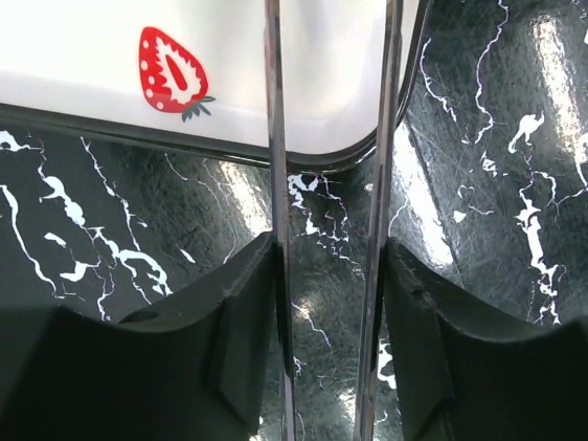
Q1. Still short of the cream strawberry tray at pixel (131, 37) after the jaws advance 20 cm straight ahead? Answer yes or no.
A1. No

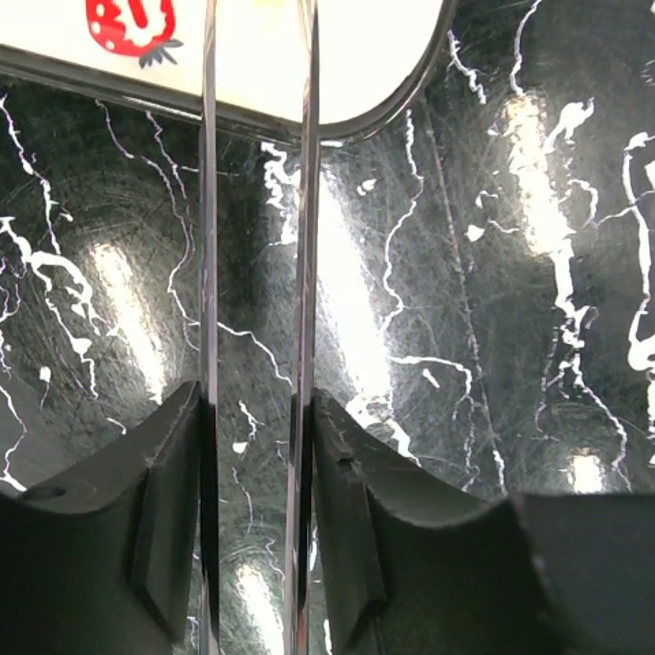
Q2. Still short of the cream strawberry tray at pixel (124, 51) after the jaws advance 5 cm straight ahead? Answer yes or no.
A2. Yes

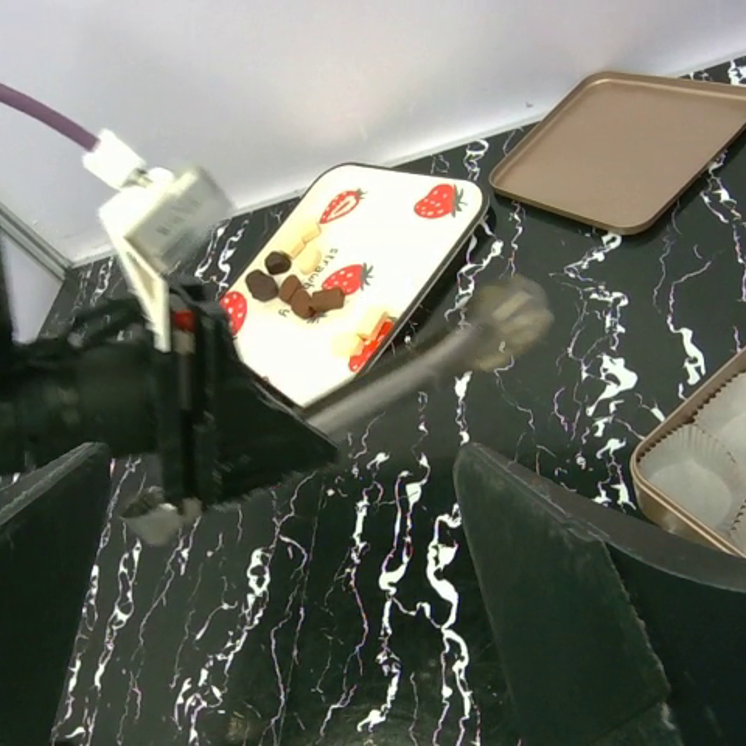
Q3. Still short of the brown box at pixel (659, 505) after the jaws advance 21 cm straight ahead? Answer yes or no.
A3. No

